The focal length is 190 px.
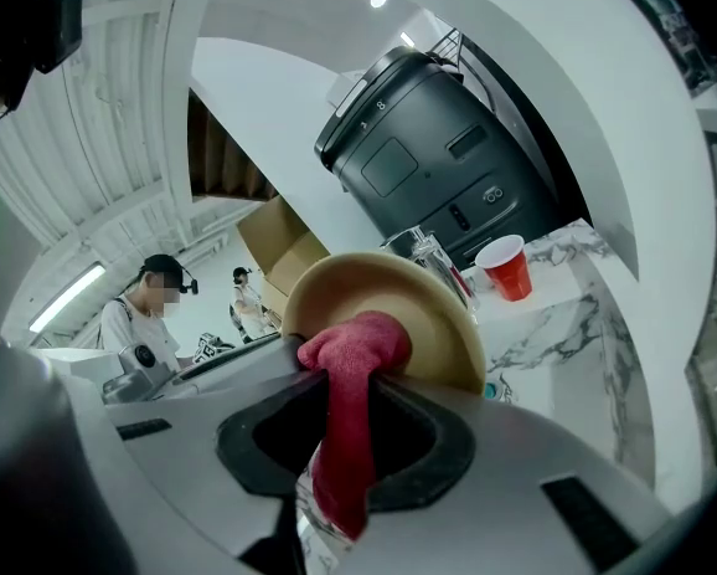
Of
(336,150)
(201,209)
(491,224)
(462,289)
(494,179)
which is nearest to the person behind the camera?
(462,289)

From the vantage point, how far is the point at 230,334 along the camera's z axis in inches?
102.31

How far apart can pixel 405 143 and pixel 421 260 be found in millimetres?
404

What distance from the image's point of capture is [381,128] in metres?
0.449

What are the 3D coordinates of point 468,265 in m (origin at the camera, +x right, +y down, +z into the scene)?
(0.353, -0.068, 0.554)

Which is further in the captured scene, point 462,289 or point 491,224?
point 491,224

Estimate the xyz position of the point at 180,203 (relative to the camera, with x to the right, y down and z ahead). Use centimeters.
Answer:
(-197.2, -91.5, 145.9)

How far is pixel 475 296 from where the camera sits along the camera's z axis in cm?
29.6

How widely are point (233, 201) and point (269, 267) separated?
2.374m

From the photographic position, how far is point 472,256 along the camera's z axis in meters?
0.535

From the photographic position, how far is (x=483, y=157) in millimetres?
389

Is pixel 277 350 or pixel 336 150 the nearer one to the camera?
pixel 277 350

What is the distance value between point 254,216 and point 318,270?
0.771m

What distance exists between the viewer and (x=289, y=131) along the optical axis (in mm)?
832

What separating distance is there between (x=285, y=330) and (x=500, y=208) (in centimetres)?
60.0

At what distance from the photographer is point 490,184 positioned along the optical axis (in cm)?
41.5

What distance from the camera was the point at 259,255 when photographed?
74.8 cm
